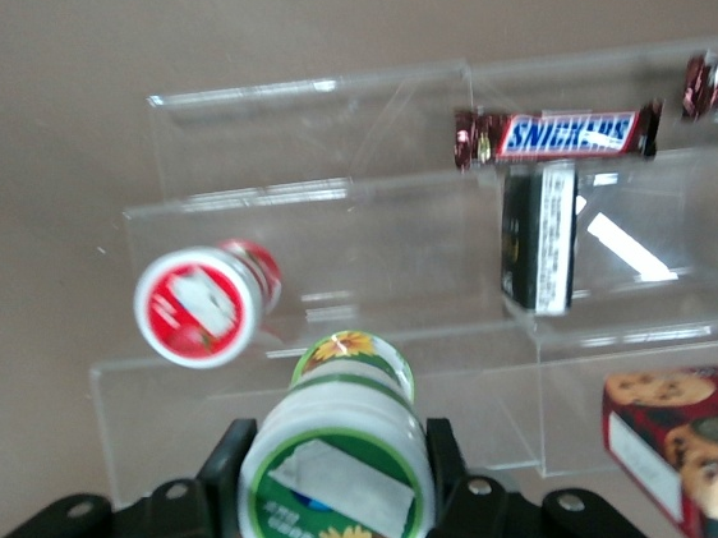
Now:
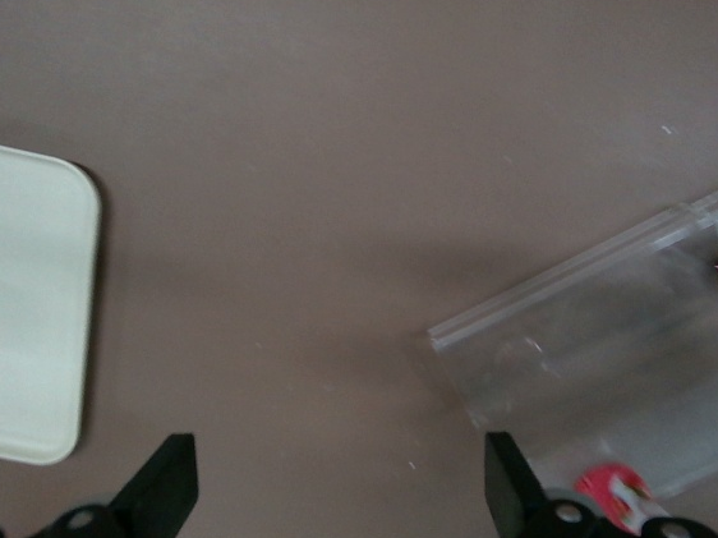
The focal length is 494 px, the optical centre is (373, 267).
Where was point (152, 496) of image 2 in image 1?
on the gripper
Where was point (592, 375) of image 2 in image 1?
[318, 218]
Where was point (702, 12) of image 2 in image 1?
out of view
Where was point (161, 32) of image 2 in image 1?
out of view
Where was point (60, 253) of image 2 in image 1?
out of view
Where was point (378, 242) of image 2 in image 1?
out of view
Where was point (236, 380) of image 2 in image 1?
out of view
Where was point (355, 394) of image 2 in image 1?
[66, 142]
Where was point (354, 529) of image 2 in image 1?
[14, 305]
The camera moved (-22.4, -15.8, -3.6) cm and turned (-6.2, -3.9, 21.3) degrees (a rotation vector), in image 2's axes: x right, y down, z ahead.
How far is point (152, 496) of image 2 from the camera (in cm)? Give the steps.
Match in image 1: it moves with the camera, so can't triangulate
Estimated depth ≈ 11.0 cm
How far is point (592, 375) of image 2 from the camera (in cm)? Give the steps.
Match in image 1: (318, 218)
Lens distortion: small
With the camera's turn undone = (318, 218) rotated by (6.2, 3.9, -21.3) degrees = (327, 182)
Parallax in x = 327 - 592 = -265 px
Pixels from centre = 327 - 373 = -46 px
Depth = (focal length * move right - pixels from centre * move ahead) / parallax = (494 * (-22.4) - (-46) * (-3.6)) / (-265) = (-11065.6 - 165.6) / (-265) = -11231.2 / (-265) = 42.4 cm
